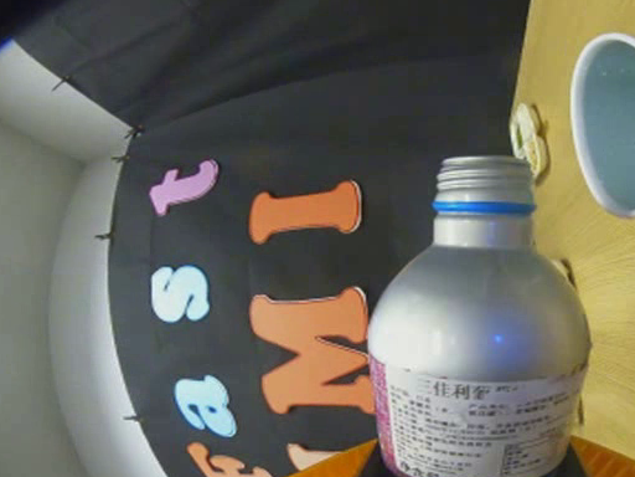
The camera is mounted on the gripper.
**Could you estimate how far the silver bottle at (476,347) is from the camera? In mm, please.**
81 millimetres.

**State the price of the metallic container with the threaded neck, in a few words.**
Can't tell from the photo

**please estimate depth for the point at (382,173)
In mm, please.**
896 millimetres.

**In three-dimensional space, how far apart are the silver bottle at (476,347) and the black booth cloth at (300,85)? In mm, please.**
1013 millimetres.

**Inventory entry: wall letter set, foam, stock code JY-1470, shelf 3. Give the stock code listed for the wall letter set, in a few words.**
Stock code JY-1470

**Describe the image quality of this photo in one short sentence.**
The photo is somewhat soft and grainy, with visible wide-angle distortion.

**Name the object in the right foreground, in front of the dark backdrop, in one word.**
Bottle

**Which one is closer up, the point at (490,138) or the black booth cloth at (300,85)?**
The point at (490,138).

